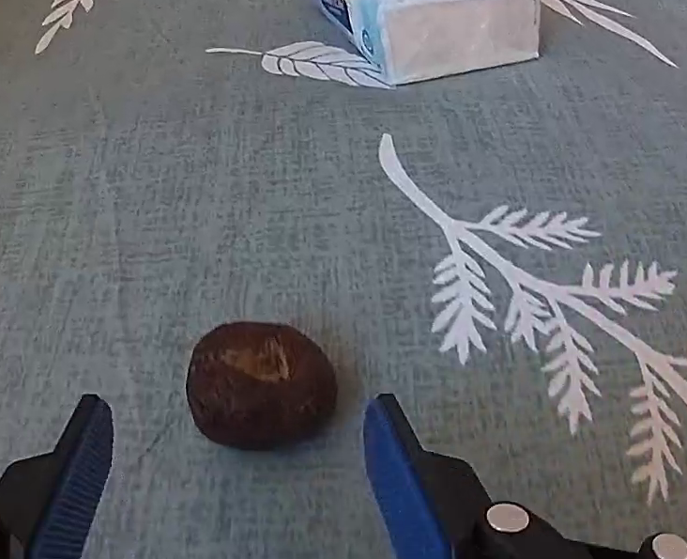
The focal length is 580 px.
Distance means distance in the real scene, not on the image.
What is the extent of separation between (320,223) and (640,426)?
131 mm

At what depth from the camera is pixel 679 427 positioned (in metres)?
0.15

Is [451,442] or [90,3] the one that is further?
[90,3]

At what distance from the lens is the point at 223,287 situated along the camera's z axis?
19.4 cm

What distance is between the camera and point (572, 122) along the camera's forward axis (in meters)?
0.25

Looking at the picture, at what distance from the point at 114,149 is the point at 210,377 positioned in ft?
0.48

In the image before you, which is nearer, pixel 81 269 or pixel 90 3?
pixel 81 269

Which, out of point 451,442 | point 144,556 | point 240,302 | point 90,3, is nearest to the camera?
point 144,556

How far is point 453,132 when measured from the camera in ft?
0.79

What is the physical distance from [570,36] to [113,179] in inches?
10.38

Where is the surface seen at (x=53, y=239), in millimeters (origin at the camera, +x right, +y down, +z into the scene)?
(-116, -16, 212)

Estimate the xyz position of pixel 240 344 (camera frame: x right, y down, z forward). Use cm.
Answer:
(-2.7, 1.8, 15.4)

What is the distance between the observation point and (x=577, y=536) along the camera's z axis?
135 millimetres

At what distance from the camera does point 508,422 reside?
15.9 centimetres

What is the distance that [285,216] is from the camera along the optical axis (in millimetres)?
215

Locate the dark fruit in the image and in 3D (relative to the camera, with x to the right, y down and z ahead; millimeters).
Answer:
(264, 397), at (-20, 30, 144)

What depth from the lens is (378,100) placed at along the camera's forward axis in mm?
259

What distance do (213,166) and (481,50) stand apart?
0.15 meters
